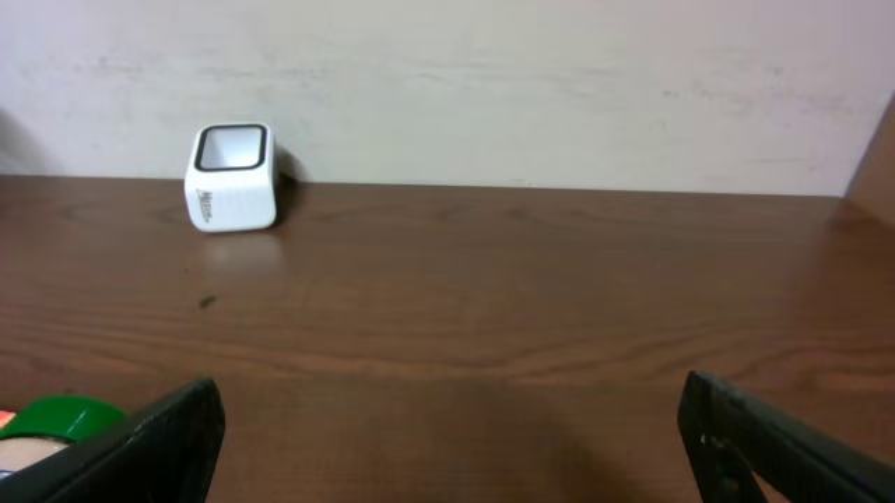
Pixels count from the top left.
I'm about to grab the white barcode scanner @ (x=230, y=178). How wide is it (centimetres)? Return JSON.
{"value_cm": 8.9}
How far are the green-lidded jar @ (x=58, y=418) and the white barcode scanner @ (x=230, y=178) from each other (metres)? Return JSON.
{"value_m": 0.303}
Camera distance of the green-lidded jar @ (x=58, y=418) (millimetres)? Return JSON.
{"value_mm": 209}
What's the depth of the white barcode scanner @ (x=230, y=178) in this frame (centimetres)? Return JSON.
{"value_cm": 46.8}
